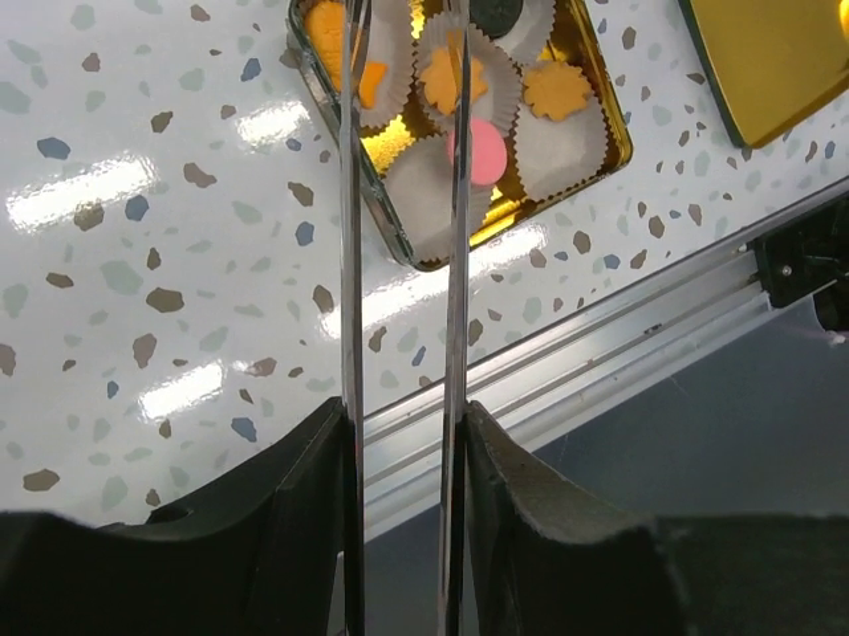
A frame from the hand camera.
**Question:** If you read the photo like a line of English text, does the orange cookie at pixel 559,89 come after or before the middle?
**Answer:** after

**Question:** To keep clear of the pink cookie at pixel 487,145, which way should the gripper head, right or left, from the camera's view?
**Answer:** left

